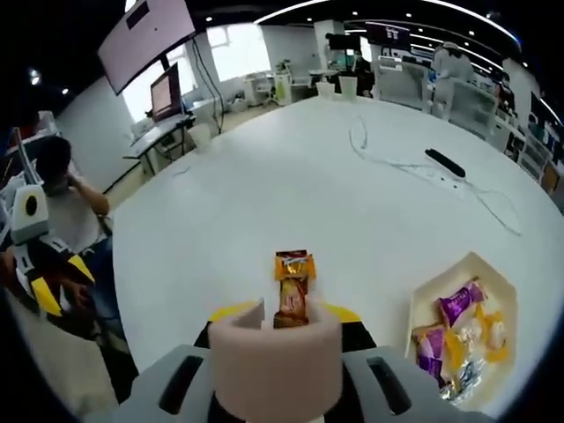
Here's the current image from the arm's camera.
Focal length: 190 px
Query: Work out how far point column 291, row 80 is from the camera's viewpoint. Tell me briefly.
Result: About 286 cm from the camera.
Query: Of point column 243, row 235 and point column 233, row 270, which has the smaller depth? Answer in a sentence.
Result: Point column 233, row 270 is closer to the camera.
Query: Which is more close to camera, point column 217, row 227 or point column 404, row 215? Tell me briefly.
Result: Should be point column 404, row 215.
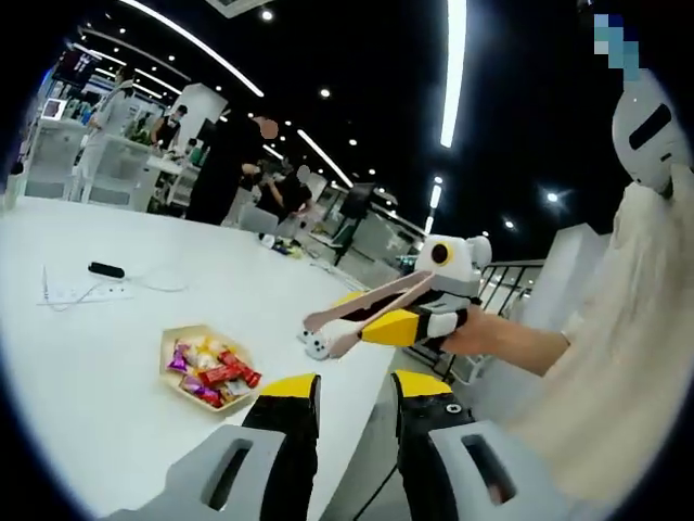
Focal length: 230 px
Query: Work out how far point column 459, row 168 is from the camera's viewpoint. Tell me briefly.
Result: About 322 cm from the camera.
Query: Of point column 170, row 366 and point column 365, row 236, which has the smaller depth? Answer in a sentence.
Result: Point column 170, row 366 is closer to the camera.
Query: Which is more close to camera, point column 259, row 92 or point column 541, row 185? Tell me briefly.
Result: Should be point column 541, row 185.
